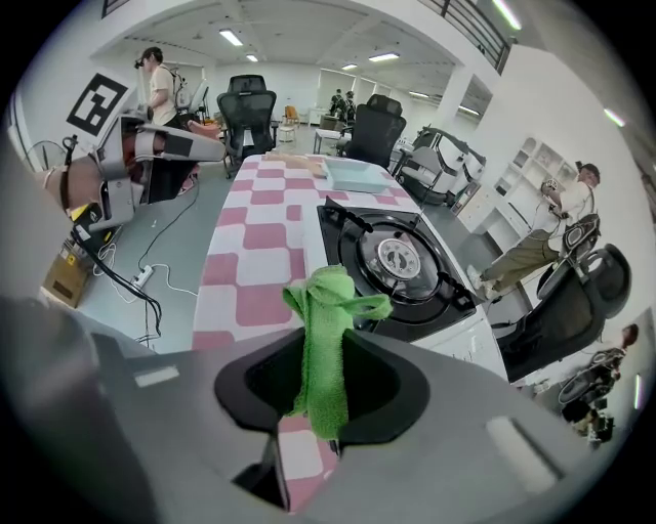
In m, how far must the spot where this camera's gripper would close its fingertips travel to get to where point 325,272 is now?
0.04

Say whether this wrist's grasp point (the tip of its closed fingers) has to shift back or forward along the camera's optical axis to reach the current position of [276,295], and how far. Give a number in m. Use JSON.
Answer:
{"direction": "forward", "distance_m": 0.120}

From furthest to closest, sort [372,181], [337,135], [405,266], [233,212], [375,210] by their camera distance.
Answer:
[337,135] > [372,181] > [233,212] > [375,210] > [405,266]

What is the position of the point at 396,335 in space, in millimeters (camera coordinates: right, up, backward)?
(70, -81, -140)

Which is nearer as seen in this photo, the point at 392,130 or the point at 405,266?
the point at 405,266

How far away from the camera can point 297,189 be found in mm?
399

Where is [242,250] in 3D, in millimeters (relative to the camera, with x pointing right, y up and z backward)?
(-155, 12, -262)

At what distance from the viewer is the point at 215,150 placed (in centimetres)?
13.6

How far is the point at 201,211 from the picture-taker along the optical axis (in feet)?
4.24

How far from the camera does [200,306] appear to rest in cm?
19.0

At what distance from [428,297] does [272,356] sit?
0.608 ft

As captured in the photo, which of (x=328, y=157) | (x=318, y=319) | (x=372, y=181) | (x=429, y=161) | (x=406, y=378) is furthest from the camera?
(x=429, y=161)

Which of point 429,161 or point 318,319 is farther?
point 429,161

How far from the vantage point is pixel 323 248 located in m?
0.19

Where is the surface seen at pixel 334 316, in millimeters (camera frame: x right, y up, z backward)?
(5, -41, -100)

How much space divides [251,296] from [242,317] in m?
0.04

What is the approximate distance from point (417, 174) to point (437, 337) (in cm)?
229.6

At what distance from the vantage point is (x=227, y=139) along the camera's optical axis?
120.2cm

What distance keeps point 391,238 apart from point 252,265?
0.751 ft

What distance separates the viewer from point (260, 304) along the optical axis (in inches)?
8.39

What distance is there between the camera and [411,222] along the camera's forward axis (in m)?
0.26

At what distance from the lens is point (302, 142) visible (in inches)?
131.85

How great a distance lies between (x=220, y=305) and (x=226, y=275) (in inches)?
2.02

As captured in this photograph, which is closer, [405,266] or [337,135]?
[405,266]

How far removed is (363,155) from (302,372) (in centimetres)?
180.6

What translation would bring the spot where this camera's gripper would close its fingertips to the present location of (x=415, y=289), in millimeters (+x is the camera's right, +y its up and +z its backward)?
(118, 12, -70)

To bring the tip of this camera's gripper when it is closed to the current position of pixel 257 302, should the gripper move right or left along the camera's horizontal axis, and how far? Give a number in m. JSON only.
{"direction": "left", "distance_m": 0.097}
